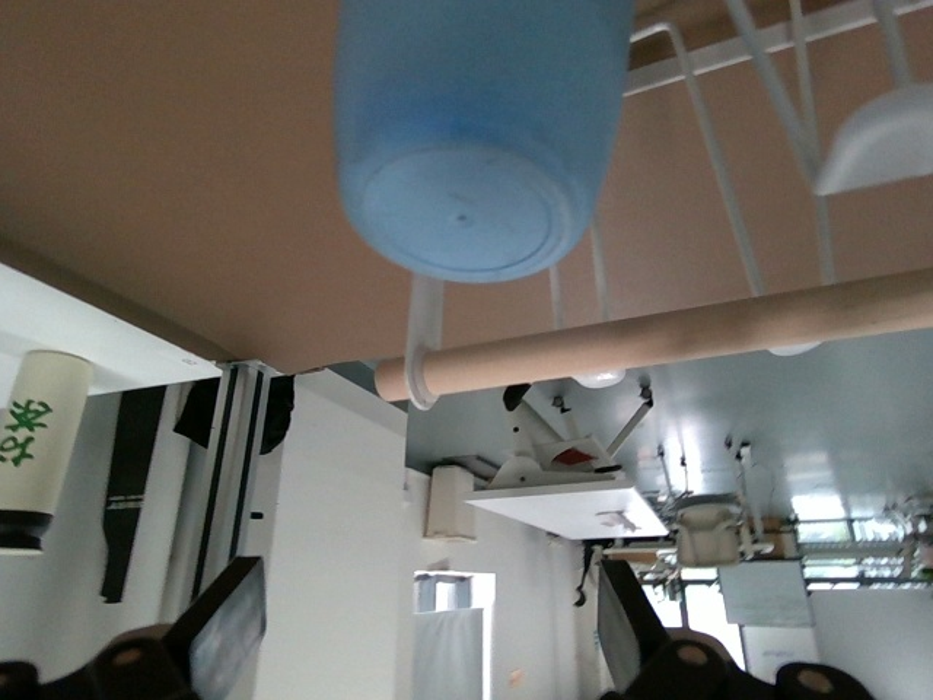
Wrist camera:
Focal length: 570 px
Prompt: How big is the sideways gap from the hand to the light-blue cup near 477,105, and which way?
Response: 1.2 cm to the right

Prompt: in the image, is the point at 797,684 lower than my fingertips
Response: yes

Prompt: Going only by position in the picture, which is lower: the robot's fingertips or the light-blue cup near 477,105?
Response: the robot's fingertips

